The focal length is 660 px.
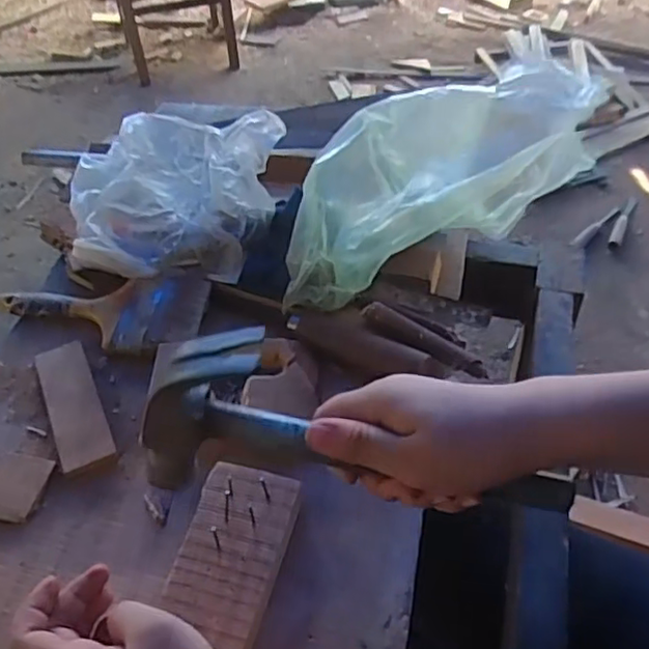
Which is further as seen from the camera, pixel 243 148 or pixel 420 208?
pixel 243 148

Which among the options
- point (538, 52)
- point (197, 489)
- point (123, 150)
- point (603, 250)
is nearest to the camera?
point (197, 489)

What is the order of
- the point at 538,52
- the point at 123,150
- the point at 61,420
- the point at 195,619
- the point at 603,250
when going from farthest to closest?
the point at 538,52, the point at 603,250, the point at 123,150, the point at 61,420, the point at 195,619

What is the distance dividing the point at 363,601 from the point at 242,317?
0.949 ft

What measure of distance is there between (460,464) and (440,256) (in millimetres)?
356

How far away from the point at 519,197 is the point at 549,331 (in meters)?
0.130

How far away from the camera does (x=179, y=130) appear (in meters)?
0.692

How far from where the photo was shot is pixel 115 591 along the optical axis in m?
0.453

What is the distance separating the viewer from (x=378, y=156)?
60.4cm

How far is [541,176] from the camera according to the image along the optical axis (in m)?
0.608

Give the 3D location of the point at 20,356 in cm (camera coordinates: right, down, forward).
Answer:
(-28.3, 2.9, 61.1)

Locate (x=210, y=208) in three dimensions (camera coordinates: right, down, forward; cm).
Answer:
(-11.2, -11.4, 64.6)

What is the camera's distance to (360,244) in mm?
565

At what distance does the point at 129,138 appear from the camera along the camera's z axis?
711mm

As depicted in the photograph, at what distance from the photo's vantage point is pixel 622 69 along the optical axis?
8.085ft

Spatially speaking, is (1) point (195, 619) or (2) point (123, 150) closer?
(1) point (195, 619)

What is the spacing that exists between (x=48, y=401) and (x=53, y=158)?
0.367 metres

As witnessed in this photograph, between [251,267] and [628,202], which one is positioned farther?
[628,202]

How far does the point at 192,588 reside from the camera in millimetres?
429

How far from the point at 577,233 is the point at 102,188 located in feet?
4.806

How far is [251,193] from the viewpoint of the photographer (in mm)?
633

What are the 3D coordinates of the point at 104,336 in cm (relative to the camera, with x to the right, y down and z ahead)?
(-20.7, 1.1, 61.7)

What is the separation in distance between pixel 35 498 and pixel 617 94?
241.1 centimetres
